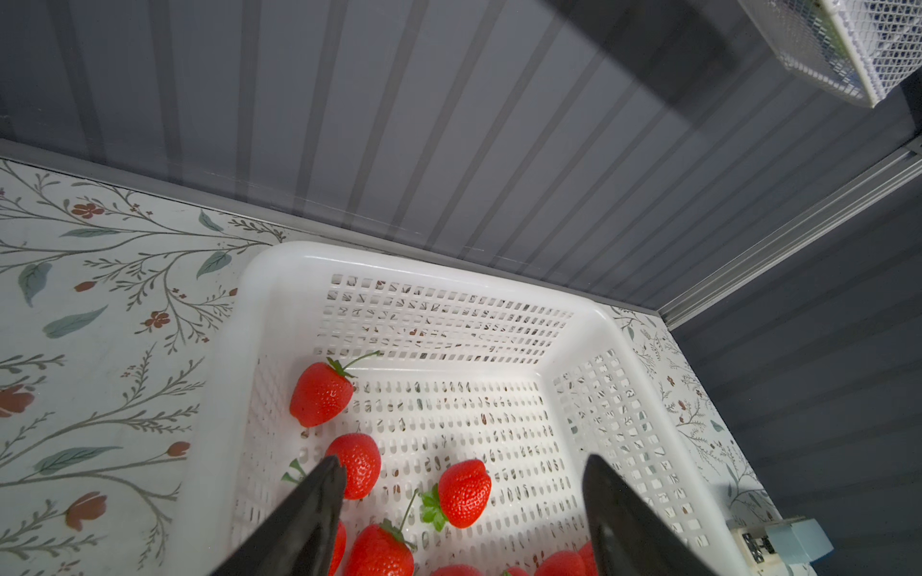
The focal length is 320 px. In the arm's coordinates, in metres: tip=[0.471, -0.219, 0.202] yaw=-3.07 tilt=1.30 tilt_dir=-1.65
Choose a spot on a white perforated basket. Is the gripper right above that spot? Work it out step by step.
White perforated basket: at (279, 299)
Going straight down, the gripper lands at: (328, 561)
Gap right in the image: about -0.080 m
Gap up in the image: about 0.105 m
Image right, in the arm's axes = (cos(yaw), sin(yaw)) = (cos(-3.07), sin(-3.07)) = (-0.997, -0.072)
Image up, in the arm's axes = (-sin(yaw), cos(yaw)) = (0.072, -0.997)
Move = gap right * image right + gap up * image up = -0.080 * (-0.997, -0.072) + 0.105 * (0.072, -0.997) = (0.087, -0.099) m
Target = tip + move = (0.471, -0.219) + (0.087, -0.099) = (0.558, -0.318) m
Length of the move = sqrt(0.087^2 + (-0.099)^2) = 0.132 m
Lined up (within 0.02 m)? 0.132 >= 0.02, so no
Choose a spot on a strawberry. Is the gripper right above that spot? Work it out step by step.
Strawberry: at (464, 493)
Going straight down, the gripper lands at: (328, 561)
Gap right in the image: about 0.080 m
Gap up in the image: about 0.038 m
Image right, in the arm's axes = (cos(yaw), sin(yaw)) = (cos(-3.07), sin(-3.07)) = (-0.997, -0.072)
Image up, in the arm's axes = (-sin(yaw), cos(yaw)) = (0.072, -0.997)
Move = gap right * image right + gap up * image up = 0.080 * (-0.997, -0.072) + 0.038 * (0.072, -0.997) = (-0.077, -0.044) m
Target = tip + move = (0.471, -0.219) + (-0.077, -0.044) = (0.394, -0.263) m
Length of the move = sqrt((-0.077)^2 + (-0.044)^2) = 0.089 m
Lined up (within 0.02 m)? 0.089 >= 0.02, so no
